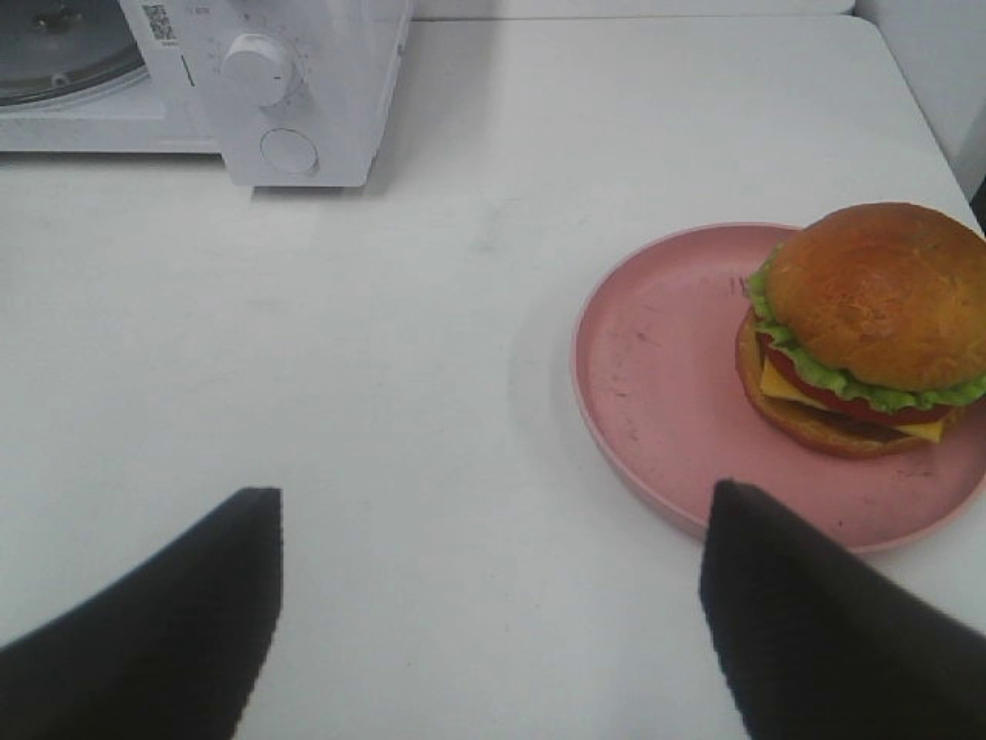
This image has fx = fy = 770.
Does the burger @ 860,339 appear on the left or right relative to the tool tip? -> right
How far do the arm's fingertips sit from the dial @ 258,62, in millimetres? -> 382
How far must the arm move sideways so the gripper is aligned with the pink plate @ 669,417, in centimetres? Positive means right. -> 9.8
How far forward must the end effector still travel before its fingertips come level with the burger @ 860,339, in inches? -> 8.0
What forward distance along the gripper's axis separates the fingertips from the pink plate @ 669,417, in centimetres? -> 26.1
